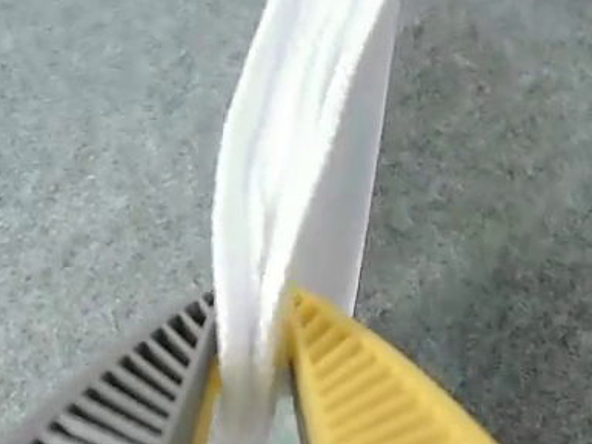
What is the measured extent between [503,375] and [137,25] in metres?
0.287

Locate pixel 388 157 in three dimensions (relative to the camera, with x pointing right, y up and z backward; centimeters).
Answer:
(4.6, 3.2, -35.1)

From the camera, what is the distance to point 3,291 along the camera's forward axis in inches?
14.61

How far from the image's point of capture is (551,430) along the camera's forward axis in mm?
290

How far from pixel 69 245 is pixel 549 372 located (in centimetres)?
24.3

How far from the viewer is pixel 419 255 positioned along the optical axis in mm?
329

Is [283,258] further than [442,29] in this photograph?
No

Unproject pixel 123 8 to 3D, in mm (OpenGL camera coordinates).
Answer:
(-108, 133, -429)

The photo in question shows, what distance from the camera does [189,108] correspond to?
38.9cm

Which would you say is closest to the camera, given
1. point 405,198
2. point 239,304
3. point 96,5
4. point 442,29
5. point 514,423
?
point 239,304

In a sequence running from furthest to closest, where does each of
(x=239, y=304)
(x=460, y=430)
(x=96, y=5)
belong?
1. (x=96, y=5)
2. (x=239, y=304)
3. (x=460, y=430)

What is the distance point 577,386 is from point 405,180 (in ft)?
0.387

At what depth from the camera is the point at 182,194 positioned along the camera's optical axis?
14.51 inches

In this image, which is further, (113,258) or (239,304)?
(113,258)

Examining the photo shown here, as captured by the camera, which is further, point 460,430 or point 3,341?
point 3,341

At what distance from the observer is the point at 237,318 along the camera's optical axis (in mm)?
121

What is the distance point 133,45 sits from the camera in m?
0.416

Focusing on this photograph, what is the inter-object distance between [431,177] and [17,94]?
256 mm

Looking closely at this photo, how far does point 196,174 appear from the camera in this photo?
14.62 inches

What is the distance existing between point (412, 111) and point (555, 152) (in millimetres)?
71

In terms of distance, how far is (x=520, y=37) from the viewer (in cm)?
36.0

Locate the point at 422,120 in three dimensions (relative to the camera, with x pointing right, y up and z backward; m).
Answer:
(0.064, 0.051, -0.354)

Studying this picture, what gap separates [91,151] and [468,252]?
8.41 inches
